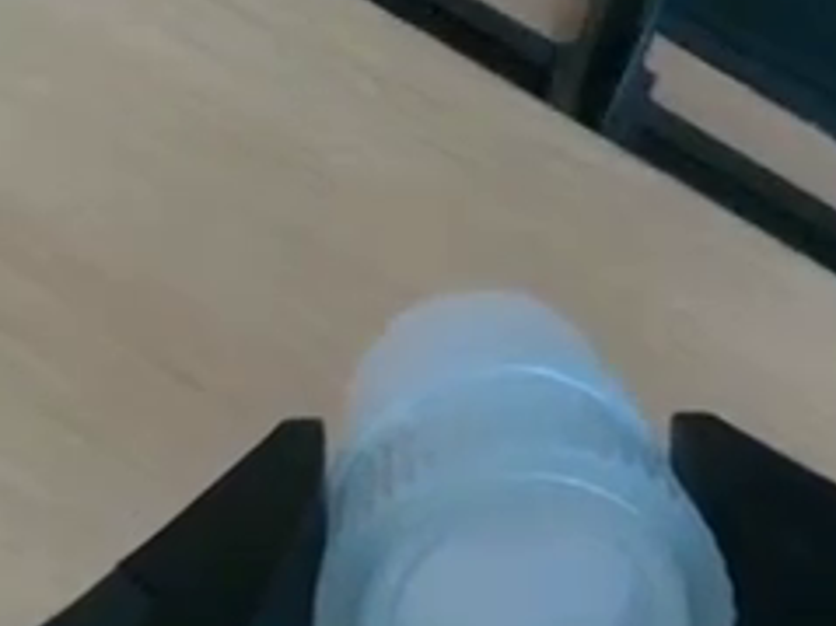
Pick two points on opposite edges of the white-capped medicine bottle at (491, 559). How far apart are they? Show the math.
Physical size ≈ 2.9 cm
Edge pixels: (323, 559), (725, 559)
Apparent size = 725 − 323 = 402 px
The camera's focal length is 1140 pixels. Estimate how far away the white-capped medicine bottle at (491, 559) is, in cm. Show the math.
Depth = focal length × physical size / apparent size = 1140 × 2.9 / 402 = 8.2 cm
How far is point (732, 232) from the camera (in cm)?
16.1
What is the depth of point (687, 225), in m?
0.160
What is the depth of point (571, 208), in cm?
16.0
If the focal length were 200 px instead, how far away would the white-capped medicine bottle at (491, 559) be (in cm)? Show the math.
Depth = focal length × physical size / apparent size = 200 × 2.9 / 402 = 1.4 cm
